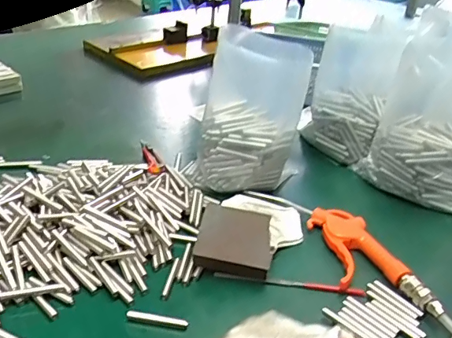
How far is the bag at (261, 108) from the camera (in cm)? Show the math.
Endpoints: (265, 36), (228, 193)
Physical size ≈ 21.9 cm
Size in pixels = √((265 - 228)² + (193 - 36)²) = 161 px
Focal length ≈ 470 px
Distance from the camera = focal length · physical size / size in pixels = 470 · 21.9 / 161 = 63.9 cm
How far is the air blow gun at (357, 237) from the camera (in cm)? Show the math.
Endpoints: (333, 209), (435, 317)
Physical size ≈ 16.7 cm
Size in pixels = √((435 - 333)² + (317 - 209)²) = 149 px
Distance from the camera = focal length · physical size / size in pixels = 470 · 16.7 / 149 = 52.7 cm
